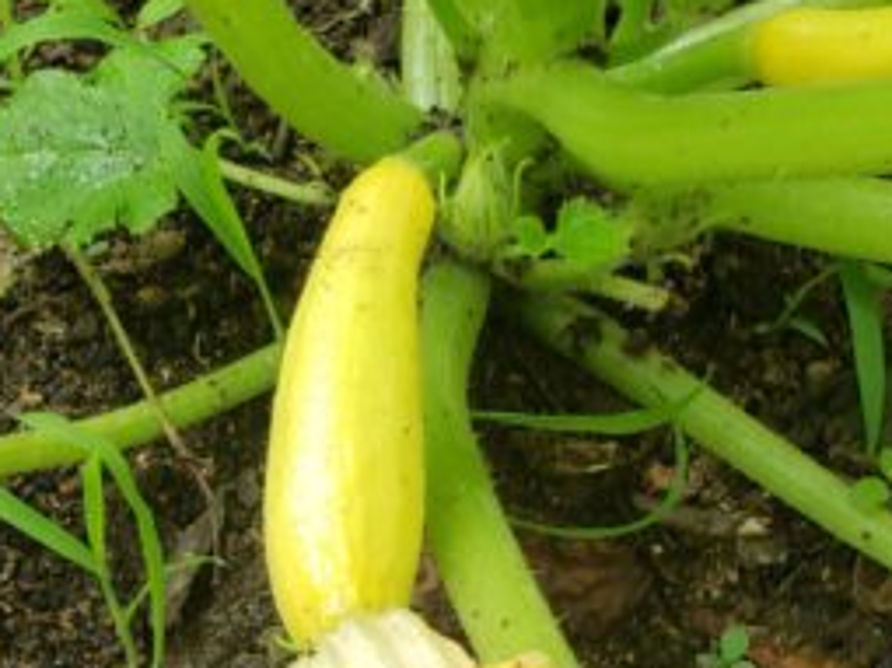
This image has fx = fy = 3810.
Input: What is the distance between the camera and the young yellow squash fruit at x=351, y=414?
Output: It's roughly 30.5 inches from the lens.
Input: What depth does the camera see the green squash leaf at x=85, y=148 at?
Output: About 33.8 inches from the camera.
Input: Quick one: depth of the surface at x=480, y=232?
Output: 34.4 inches or so.
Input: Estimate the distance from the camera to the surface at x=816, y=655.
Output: The depth is 35.6 inches.
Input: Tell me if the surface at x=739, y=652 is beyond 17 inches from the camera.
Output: yes
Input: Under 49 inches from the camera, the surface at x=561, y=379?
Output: yes
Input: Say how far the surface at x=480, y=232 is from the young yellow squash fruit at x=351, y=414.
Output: It comes to 4.4 inches.
